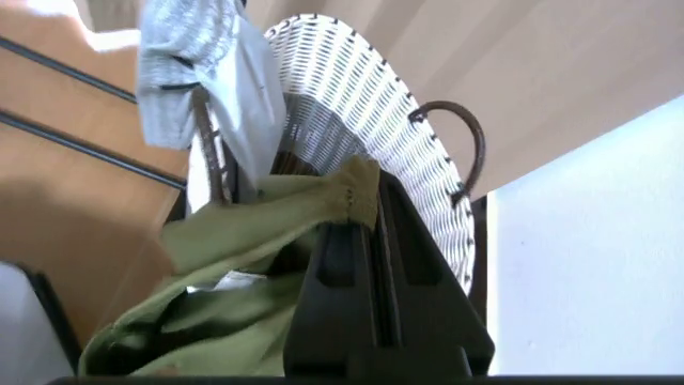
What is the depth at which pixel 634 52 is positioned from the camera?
678 mm

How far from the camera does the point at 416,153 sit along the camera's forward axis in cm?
48.8

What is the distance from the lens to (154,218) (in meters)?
0.673

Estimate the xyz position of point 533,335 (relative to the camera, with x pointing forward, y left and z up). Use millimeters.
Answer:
(759, -428, -313)

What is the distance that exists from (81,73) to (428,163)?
0.738m

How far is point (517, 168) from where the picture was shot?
0.853 m

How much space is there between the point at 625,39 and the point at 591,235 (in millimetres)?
389

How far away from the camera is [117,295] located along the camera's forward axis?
23.84 inches

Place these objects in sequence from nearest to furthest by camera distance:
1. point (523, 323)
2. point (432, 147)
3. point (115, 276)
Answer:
point (432, 147) < point (115, 276) < point (523, 323)

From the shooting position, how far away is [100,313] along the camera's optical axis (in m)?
0.586

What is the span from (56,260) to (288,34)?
0.548m

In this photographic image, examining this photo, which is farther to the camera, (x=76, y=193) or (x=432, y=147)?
(x=76, y=193)

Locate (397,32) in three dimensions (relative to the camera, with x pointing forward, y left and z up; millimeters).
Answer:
(720, -119, 334)

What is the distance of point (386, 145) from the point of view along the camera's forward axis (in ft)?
1.776

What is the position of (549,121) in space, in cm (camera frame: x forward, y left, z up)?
(82.6, -50.4, 17.2)

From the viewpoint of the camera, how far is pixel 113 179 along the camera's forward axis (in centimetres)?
67.2

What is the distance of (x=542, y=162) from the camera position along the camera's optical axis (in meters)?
0.796

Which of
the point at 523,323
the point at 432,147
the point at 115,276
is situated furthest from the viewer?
the point at 523,323

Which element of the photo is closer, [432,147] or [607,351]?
[432,147]

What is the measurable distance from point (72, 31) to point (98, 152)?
0.302 meters

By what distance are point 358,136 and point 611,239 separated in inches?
21.06

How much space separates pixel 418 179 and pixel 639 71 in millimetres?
556
